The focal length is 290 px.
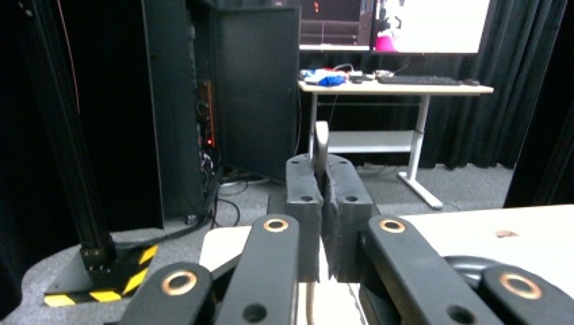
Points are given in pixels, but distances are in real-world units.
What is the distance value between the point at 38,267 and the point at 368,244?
5.559ft

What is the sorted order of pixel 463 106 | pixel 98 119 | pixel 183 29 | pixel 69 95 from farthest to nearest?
pixel 463 106 → pixel 183 29 → pixel 98 119 → pixel 69 95

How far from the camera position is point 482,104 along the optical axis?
2.16 meters

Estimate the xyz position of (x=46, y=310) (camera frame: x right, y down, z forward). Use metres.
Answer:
(-0.895, 0.547, 1.083)

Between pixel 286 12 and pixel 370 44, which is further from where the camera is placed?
pixel 370 44

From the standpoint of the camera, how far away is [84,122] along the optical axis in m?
1.11

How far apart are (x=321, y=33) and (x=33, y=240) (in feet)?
5.25

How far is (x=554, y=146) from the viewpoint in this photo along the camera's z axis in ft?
4.24

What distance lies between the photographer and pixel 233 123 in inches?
74.91

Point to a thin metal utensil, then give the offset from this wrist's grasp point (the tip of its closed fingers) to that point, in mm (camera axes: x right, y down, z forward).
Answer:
[321,141], offset (1, -15, -16)

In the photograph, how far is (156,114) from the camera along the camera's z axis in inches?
51.08

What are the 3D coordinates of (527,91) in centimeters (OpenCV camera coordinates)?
(175.4, -52.8, 213.6)

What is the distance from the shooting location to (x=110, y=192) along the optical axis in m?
1.23

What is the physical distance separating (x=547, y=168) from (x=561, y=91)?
348 millimetres

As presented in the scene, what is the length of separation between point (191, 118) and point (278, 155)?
590 mm

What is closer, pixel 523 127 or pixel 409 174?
pixel 409 174

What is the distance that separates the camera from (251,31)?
1585 mm

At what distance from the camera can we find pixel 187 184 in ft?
4.81
